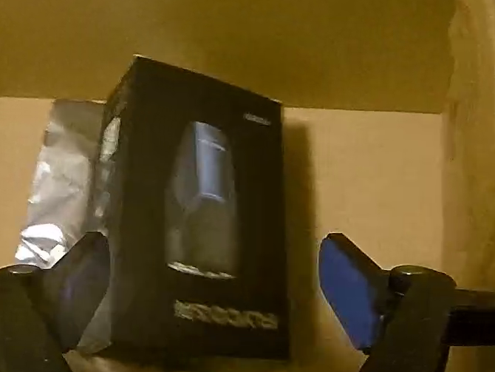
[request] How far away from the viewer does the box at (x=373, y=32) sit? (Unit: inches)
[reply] 9.6
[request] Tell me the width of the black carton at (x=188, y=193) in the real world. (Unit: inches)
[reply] 3.4
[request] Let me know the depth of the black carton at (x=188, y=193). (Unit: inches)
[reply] 8.8
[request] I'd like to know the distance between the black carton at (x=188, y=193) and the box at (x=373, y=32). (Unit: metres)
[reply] 0.109
